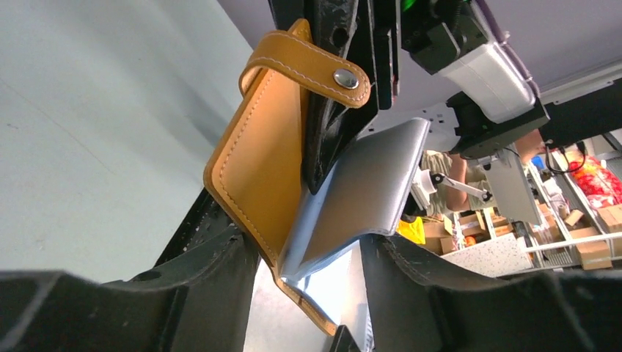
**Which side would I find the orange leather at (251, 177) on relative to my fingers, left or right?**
Left.

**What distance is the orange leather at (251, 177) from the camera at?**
About 11.6 cm.

